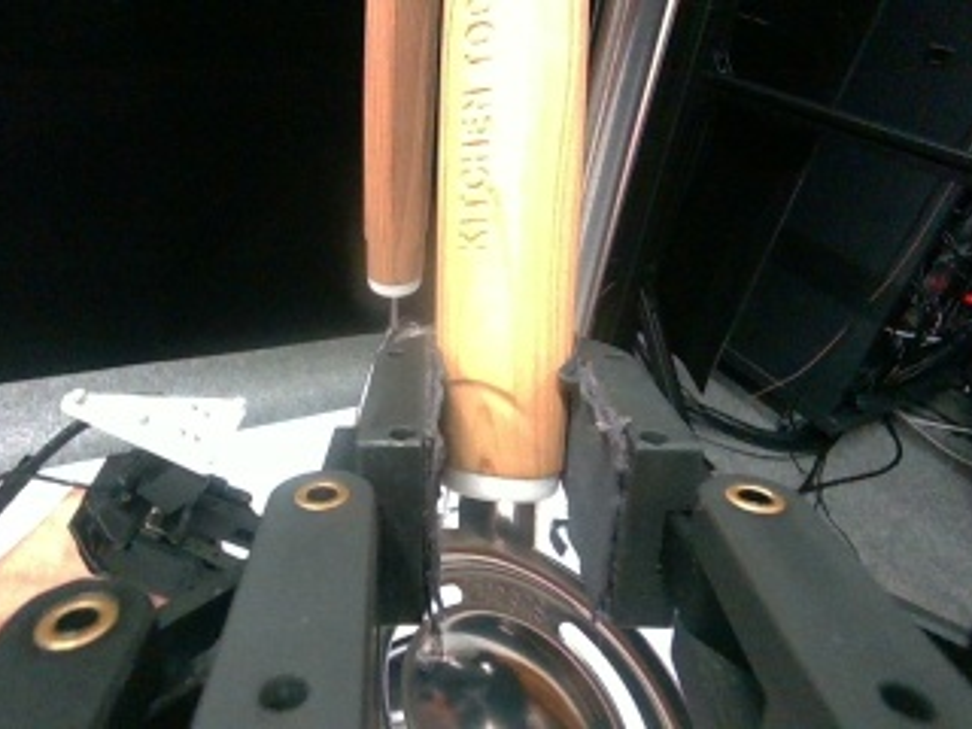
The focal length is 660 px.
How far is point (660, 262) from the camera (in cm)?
163.2
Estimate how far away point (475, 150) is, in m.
0.095
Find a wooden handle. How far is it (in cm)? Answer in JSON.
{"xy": [511, 98], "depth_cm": 9.2}
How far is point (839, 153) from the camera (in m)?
1.314
